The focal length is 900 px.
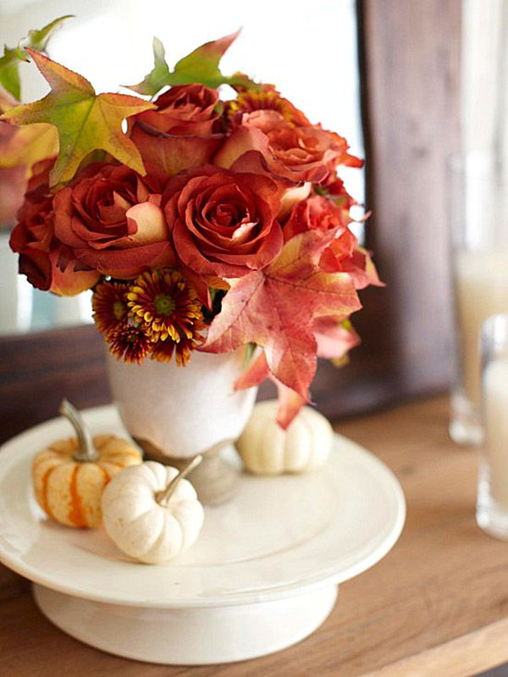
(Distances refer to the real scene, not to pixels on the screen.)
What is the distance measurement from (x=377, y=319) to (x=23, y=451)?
0.45 meters

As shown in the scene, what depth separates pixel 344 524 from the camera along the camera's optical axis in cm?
74

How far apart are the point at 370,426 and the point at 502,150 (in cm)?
46

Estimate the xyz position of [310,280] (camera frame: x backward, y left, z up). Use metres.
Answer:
(-0.63, -0.04, 0.04)

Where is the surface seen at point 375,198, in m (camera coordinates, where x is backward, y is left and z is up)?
(-1.04, -0.14, 0.16)

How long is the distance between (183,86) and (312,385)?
1.52 ft

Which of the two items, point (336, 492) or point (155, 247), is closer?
point (155, 247)

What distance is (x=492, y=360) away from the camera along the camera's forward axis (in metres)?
0.85

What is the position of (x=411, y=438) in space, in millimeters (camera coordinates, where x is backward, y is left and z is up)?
(-1020, -179, -114)

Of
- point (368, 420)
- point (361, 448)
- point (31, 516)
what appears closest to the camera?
point (31, 516)

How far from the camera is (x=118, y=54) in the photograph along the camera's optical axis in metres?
0.86

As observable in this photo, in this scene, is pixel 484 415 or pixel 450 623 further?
pixel 484 415

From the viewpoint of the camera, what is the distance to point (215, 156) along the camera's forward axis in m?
0.65

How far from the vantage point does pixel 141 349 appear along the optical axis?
24.5 inches

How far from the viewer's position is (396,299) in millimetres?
1081

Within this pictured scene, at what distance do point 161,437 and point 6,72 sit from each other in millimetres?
307

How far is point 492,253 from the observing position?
100 cm

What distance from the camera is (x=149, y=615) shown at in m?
0.68

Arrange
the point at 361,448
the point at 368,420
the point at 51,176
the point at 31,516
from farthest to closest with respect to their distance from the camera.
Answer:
1. the point at 368,420
2. the point at 361,448
3. the point at 31,516
4. the point at 51,176

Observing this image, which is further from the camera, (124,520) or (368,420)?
(368,420)

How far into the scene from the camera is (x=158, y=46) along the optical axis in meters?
0.66

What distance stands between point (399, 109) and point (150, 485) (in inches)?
22.6

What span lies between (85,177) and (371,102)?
0.47 meters
